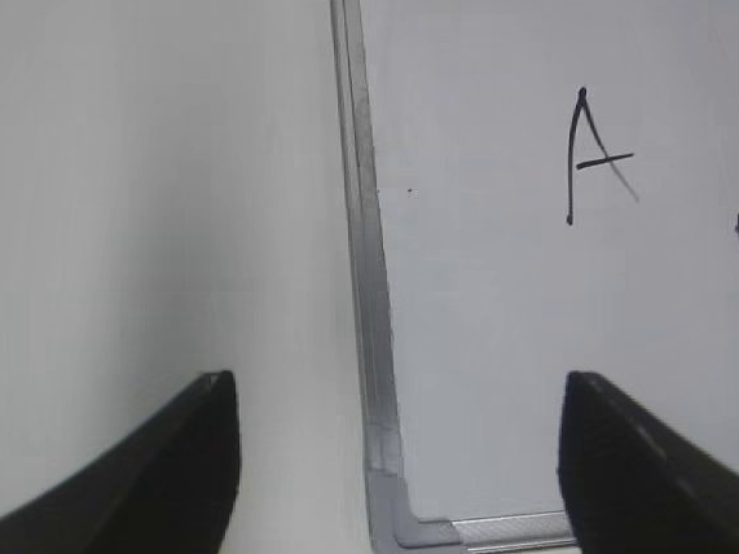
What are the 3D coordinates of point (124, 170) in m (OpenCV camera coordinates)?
(-0.145, -0.063, 0.378)

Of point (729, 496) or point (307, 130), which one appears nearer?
point (729, 496)

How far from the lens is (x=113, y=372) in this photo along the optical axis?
0.35 meters

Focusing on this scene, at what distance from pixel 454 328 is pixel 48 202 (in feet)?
0.80

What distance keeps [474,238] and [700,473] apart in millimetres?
299

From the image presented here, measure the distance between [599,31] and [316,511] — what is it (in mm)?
350

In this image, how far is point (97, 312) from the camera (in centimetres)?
35.5

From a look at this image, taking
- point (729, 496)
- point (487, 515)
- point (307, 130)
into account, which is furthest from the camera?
point (307, 130)

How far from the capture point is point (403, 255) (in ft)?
1.22

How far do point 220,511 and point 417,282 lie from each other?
26.5cm

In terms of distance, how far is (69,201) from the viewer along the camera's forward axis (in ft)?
1.22

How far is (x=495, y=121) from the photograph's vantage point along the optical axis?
400 mm

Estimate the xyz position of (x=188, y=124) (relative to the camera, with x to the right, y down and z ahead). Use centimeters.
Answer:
(-11.1, -9.3, 38.9)

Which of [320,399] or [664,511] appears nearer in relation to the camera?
[664,511]

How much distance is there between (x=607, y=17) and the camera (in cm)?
42.6

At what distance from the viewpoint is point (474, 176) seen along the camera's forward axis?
389 mm

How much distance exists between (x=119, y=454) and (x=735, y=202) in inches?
16.06

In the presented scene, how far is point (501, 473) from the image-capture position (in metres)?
0.34

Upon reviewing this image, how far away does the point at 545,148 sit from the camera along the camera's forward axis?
397mm

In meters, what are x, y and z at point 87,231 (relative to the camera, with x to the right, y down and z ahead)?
(-0.161, -0.026, 0.367)

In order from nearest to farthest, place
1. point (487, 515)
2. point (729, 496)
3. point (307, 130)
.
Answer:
point (729, 496) < point (487, 515) < point (307, 130)

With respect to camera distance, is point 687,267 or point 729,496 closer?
point 729,496

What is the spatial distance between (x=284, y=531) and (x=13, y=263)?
20.8cm
